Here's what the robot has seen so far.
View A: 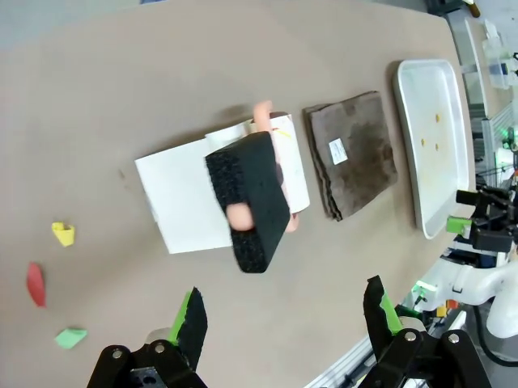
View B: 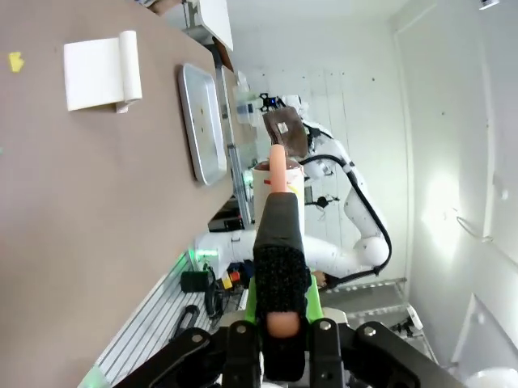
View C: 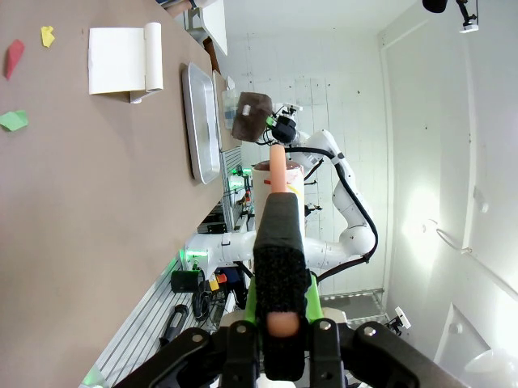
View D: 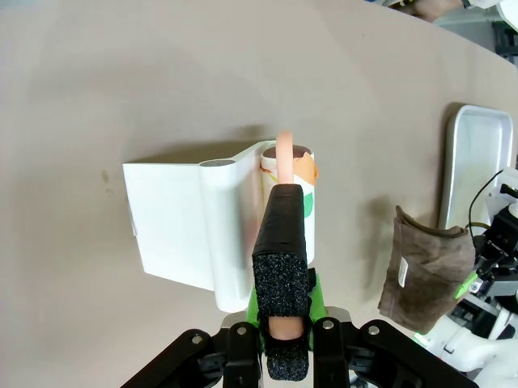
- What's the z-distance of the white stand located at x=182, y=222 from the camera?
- 211 millimeters
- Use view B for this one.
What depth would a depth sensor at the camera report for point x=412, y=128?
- 3332 millimeters
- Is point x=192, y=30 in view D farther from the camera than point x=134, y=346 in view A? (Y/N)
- N
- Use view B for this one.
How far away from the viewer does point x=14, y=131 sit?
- 242 millimeters
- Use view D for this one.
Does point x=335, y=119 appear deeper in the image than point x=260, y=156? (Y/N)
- Y
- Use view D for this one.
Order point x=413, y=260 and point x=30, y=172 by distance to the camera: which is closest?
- point x=30, y=172
